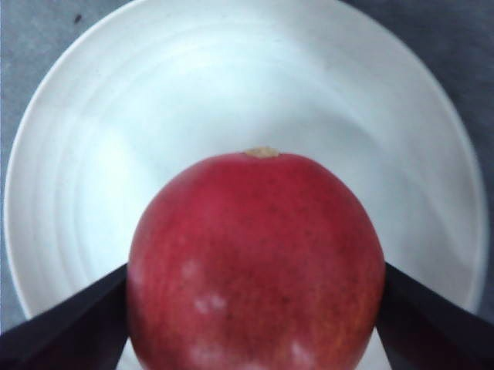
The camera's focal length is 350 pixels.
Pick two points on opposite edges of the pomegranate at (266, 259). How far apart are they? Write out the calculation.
Real span ≈ 7.1 cm
Endpoints: (129, 259), (383, 259)
Span in pixels = 383 - 129 = 254 px
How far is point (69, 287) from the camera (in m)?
0.169
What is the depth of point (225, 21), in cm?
14.8
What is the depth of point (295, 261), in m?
0.081
